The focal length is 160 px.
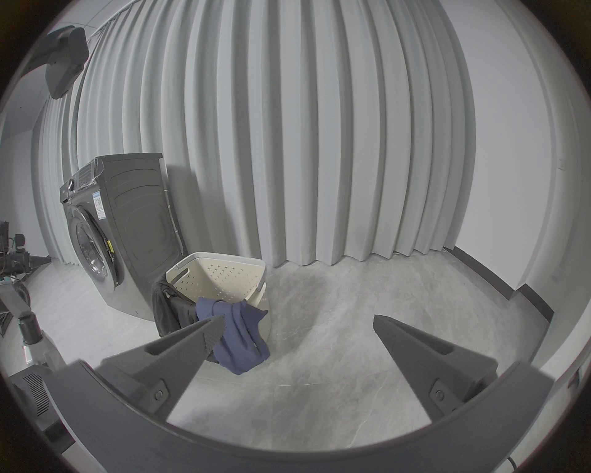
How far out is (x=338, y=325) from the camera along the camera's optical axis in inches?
26.73

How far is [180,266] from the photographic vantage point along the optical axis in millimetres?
564

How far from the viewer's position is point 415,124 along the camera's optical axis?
0.77m

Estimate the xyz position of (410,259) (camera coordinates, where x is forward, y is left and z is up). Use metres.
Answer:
(1.130, -0.932, -0.188)

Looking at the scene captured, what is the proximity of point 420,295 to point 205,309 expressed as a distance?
108.4 cm

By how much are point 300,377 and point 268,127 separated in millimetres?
1145

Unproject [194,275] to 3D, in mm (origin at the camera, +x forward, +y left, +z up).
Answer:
(628, 447, -170)

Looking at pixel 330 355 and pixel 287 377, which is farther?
pixel 330 355

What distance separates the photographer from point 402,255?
119.8 cm

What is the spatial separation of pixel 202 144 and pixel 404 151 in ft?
3.99

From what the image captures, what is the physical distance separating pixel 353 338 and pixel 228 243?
3.119 feet

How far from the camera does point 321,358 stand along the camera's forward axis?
21.15 inches

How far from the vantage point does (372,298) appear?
81.7 cm

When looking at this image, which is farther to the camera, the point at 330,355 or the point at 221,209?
the point at 221,209

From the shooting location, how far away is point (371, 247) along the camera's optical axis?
46.14 inches

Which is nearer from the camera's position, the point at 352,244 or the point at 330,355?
the point at 330,355

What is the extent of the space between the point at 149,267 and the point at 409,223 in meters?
1.62

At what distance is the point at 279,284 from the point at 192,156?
95.5 cm

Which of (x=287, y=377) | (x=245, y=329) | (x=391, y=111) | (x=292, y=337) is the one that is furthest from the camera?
(x=391, y=111)

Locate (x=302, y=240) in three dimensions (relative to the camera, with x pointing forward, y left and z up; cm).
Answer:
(103.2, -3.9, -2.2)

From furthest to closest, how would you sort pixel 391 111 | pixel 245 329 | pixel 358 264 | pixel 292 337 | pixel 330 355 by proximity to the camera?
1. pixel 358 264
2. pixel 391 111
3. pixel 292 337
4. pixel 330 355
5. pixel 245 329

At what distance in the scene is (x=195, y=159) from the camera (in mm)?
772

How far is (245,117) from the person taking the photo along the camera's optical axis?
75.1cm
